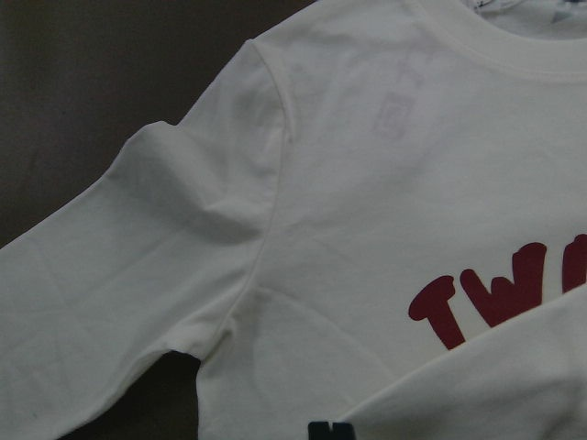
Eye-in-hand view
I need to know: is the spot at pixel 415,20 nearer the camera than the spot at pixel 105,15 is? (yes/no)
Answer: Yes
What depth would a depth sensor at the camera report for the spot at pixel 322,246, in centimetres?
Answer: Approx. 26.3 cm
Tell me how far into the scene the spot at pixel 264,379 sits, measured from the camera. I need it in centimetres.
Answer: Approx. 25.9 cm
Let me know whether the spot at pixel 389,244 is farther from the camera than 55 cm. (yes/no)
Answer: No
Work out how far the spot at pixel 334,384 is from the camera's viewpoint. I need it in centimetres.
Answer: Approx. 25.0 cm
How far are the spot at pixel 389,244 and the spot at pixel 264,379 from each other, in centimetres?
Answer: Approx. 11.2 cm
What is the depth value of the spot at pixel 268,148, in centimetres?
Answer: Approx. 28.0 cm
